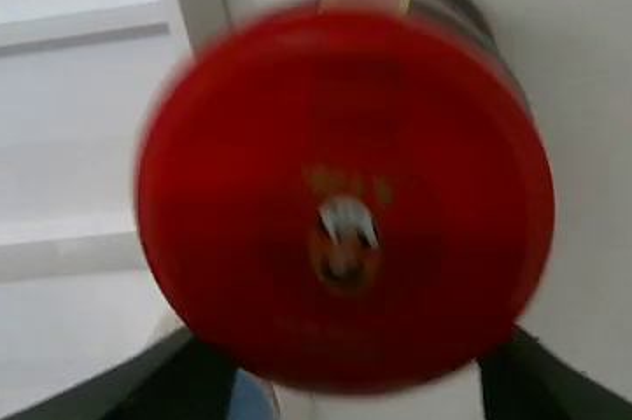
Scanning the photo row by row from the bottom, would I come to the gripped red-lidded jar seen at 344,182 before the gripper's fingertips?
No
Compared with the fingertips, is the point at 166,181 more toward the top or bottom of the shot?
Top
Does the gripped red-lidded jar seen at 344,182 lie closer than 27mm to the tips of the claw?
No
